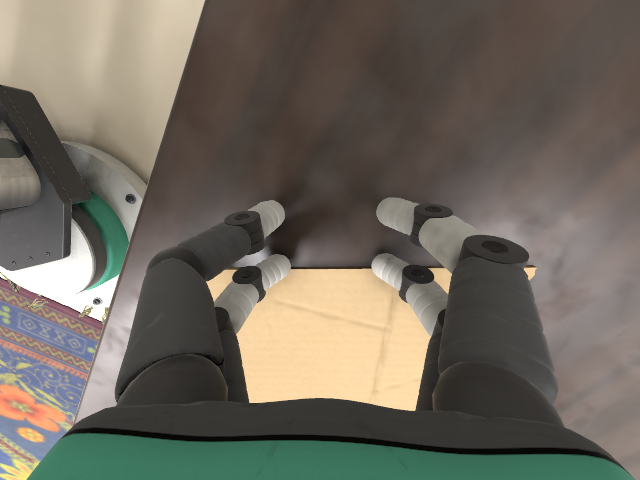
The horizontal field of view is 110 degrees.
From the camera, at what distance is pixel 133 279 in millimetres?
166

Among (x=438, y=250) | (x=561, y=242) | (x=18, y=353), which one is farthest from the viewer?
(x=18, y=353)

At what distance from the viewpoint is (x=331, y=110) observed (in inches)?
4.83

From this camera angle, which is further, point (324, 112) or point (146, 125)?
point (146, 125)

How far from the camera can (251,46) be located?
0.378 feet

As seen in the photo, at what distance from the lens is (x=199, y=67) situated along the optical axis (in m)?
0.119

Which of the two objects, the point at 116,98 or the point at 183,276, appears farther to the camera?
the point at 116,98

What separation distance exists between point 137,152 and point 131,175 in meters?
0.062

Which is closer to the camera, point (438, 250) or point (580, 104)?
point (438, 250)

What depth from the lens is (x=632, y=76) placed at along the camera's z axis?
0.364ft

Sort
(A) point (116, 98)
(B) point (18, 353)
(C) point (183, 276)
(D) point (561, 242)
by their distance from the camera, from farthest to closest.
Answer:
1. (B) point (18, 353)
2. (A) point (116, 98)
3. (D) point (561, 242)
4. (C) point (183, 276)

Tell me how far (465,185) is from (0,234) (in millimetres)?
890

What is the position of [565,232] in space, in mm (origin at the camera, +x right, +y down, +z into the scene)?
(150, -5, 138)

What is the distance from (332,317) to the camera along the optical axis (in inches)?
6.46

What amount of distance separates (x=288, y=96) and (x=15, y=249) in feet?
2.618

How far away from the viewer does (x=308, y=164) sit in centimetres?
13.3

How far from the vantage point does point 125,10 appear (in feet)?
1.592

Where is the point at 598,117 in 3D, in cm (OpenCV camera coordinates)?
(14.5, -6.4, 11.7)

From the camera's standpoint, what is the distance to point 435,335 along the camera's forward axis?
92 mm

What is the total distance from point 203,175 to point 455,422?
0.154 m

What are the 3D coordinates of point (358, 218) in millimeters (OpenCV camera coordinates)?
(24, -14, 142)

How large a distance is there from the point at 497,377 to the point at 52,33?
92.5 centimetres

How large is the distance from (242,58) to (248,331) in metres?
0.174
